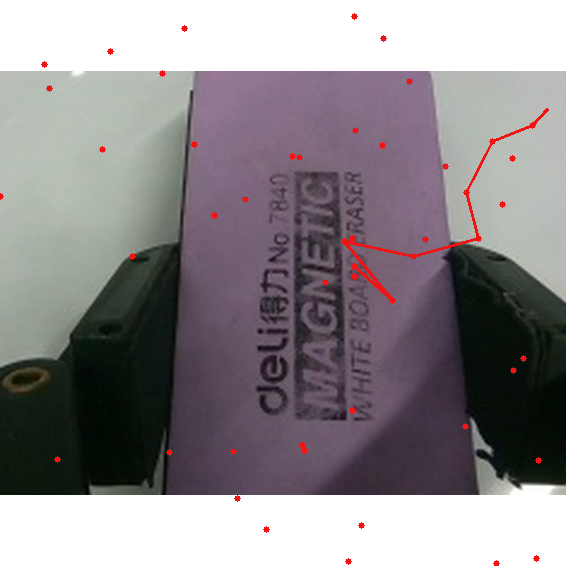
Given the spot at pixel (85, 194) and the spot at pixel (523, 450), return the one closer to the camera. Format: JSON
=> {"value": "spot at pixel (523, 450)"}
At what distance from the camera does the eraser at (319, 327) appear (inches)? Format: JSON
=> {"value_in": 3.3}
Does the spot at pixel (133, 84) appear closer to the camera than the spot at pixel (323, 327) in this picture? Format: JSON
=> {"value": false}
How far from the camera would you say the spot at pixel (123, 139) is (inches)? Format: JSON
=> {"value_in": 5.4}
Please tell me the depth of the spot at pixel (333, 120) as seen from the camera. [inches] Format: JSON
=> {"value_in": 3.8}
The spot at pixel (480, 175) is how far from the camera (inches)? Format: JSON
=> {"value_in": 5.3}
